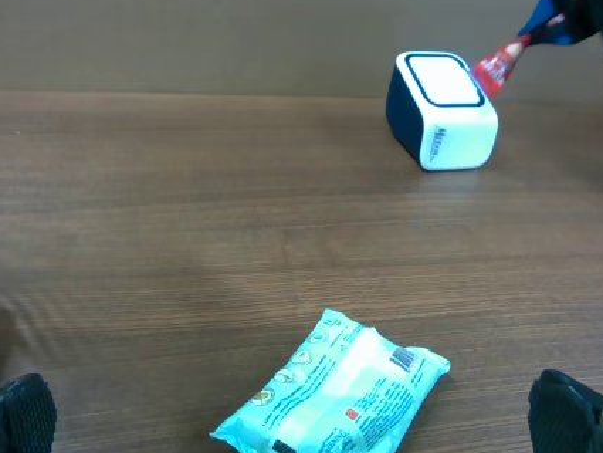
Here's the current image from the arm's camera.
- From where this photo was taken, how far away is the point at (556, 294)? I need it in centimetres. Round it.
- About 36 centimetres.
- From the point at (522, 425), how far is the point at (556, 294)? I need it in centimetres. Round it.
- Roughly 13 centimetres in a straight line.
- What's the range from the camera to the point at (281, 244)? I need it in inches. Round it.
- Approximately 15 inches.
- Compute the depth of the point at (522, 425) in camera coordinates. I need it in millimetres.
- Roughly 264 millimetres.
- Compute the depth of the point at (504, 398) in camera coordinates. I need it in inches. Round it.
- I'd estimate 11 inches.
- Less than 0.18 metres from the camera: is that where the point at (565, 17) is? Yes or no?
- No.
